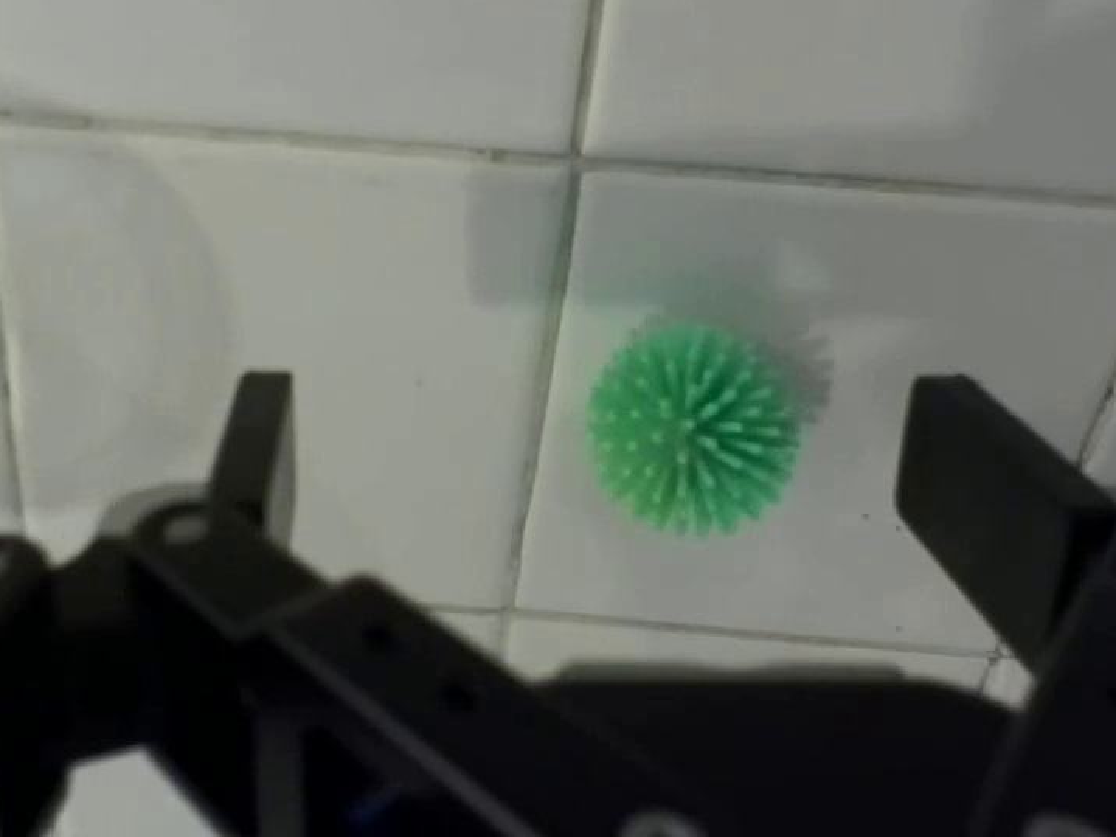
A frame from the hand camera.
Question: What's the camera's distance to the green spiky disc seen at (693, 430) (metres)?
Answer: 0.215

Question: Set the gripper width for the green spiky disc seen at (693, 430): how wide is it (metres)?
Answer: 0.040

